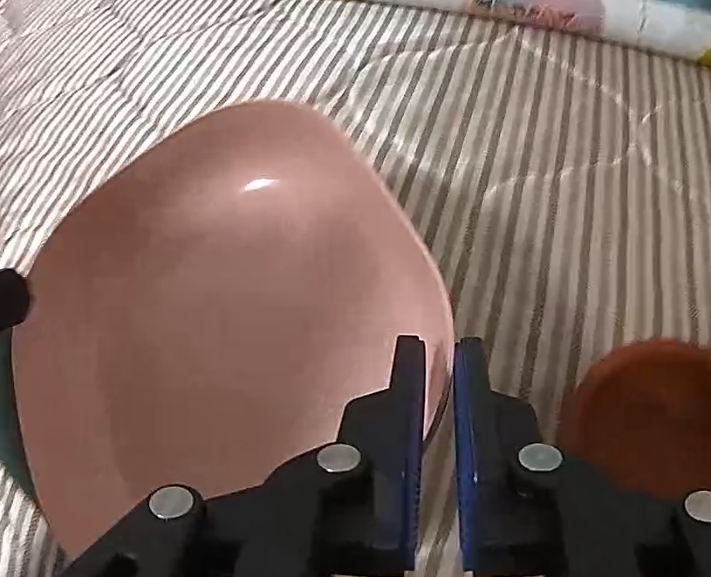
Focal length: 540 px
Now determine: pixel [206, 434] or pixel [527, 45], which is farther from the camera? Answer in a sentence.
That would be pixel [527, 45].
How far into the scene is pixel [604, 325], counting from the camera? Measure in inches. Tell me briefly.
Close to 7.5 inches.
I wonder if pixel [264, 498] is further away from the camera than pixel [254, 342]. (yes/no)
No
distance pixel [500, 68] and pixel [527, 45]
Measure in inches. Tell me briefly.
Estimated: 1.2 inches.
From this vantage point, how far off is pixel [265, 526]? Measure in inches. Answer in a sentence.
Its depth is about 2.8 inches.
From the camera, how far is pixel [500, 68]? Measure in inches. Tell me briefly.
Looks like 10.4 inches.
From pixel [206, 434], how far is pixel [604, 325]? Measure in inches. Tell me briefly.
~5.9 inches
